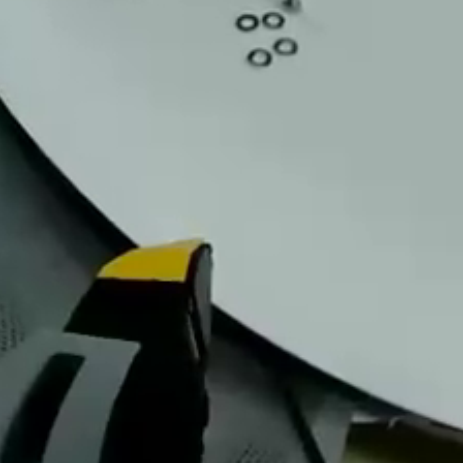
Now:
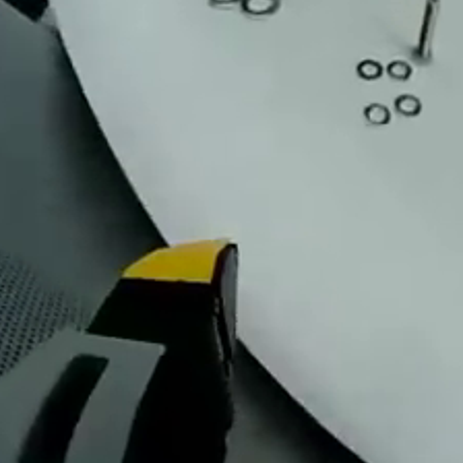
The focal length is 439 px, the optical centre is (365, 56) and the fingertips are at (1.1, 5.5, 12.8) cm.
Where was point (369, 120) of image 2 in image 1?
[252, 63]
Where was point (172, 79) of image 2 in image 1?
[69, 58]
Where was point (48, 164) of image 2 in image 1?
out of view
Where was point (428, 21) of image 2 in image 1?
out of view
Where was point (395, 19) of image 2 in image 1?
out of view
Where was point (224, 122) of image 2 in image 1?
[122, 86]
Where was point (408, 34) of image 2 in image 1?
out of view
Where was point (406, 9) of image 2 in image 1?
out of view
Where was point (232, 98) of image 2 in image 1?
[126, 64]
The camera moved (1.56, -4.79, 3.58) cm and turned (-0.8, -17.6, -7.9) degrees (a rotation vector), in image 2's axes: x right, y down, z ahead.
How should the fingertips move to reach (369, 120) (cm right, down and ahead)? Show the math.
Same point in image 1: (252, 63)
Lens distortion: small
With the camera's turn undone = (252, 63) rotated by (0.8, 17.6, 7.9) degrees = (389, 51)
Disparity in y = 51 − 120 = -69 px
Pixels from centre = 51 − 56 = -5 px
Depth = (focal length × move down − pixels from centre × move ahead) ÷ disparity = (439 × (-4.79) − (-5) × 3.58) ÷ (-69) = (-2102.81 − (-17.9)) ÷ (-69) = -2084.91 ÷ (-69) = 30.2 cm
Right of the camera = (x − centre x) × depth ÷ focal length = (369 − 365) × 30.2 ÷ 439 = 0.3 cm
Down from the camera = (y − centre y) × depth ÷ focal length = (120 − 56) × 30.2 ÷ 439 = 4.4 cm
Offset = (right, down, depth) − fingertips = (0.3, 4.4, 30.2) − (1.1, 5.5, 12.8) = (-0.8, -1.1, 17.4) cm
Between the fingers? no
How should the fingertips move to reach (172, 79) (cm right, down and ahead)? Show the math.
Same point in image 1: (69, 58)
Lens distortion: too large to triangulate
Depth by eye ≈ 31.9 cm
Right of the camera ≈ -15.0 cm
Down from the camera ≈ 1.8 cm
Offset = (right, down, depth) − fingertips = (-15.0, 1.8, 31.9) − (1.1, 5.5, 12.8) = (-16.1, -3.7, 19.1) cm
Between the fingers? no
